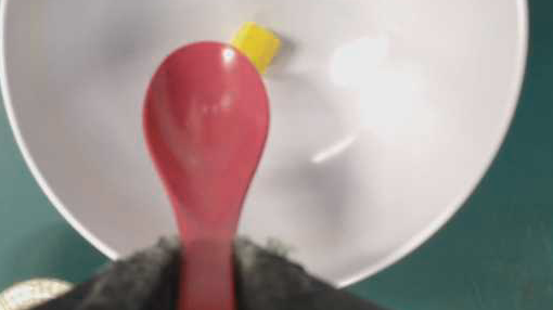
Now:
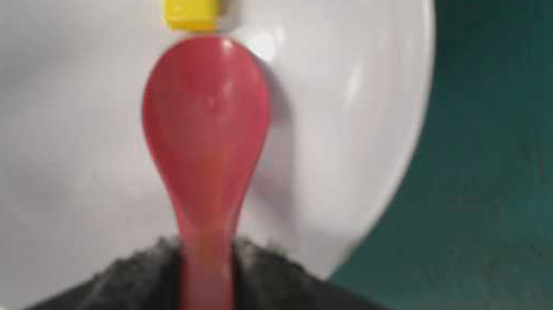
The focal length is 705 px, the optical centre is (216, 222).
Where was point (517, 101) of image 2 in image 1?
out of view
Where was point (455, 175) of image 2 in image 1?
[507, 197]
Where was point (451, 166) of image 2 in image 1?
[504, 189]
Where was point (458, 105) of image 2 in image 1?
[517, 135]
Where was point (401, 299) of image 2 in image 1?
[443, 304]
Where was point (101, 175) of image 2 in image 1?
hidden
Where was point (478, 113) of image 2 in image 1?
[534, 144]
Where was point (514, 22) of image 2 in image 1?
out of view
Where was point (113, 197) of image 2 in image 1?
hidden
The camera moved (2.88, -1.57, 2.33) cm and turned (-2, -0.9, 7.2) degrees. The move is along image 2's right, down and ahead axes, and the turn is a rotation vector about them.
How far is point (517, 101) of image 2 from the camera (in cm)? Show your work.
Same point in image 1: out of view, so can't triangulate
Depth by eye: about 22.2 cm
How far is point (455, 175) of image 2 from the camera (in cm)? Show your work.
Same point in image 1: (507, 197)
Lens distortion: small
Without the rotation = (507, 197) rotated by (2, 0.9, -7.2) degrees = (514, 135)
Shift in x = 514 - 455 = 59 px
Pixels from centre = 514 - 216 = 298 px
Depth = (focal length * move right - pixels from centre * move ahead) / shift = (705 * 2.88 - 298 * 2.33) / 59 = (2030.4 - 694.34) / 59 = 1336.06 / 59 = 22.6 cm
